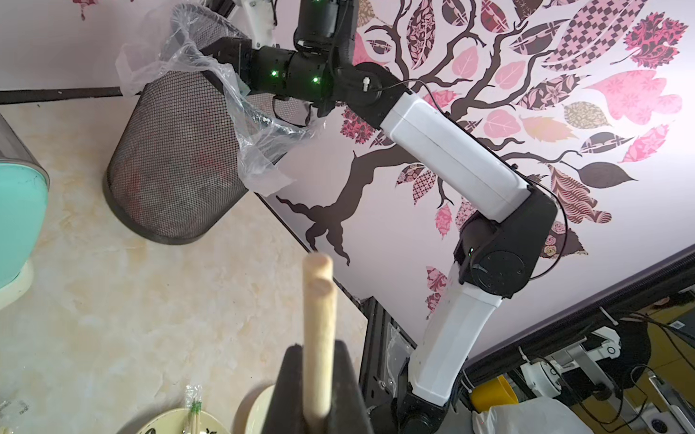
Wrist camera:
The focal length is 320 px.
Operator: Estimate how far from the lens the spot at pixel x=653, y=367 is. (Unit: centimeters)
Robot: Depth: 80.3 centimeters.
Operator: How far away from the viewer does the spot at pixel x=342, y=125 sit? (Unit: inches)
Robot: About 29.2 inches from the camera.
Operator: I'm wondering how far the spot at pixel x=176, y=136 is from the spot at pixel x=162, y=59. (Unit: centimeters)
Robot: About 9.1 centimeters apart.
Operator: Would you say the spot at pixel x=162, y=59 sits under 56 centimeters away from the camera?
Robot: Yes.
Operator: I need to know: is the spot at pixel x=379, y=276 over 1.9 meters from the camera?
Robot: No.
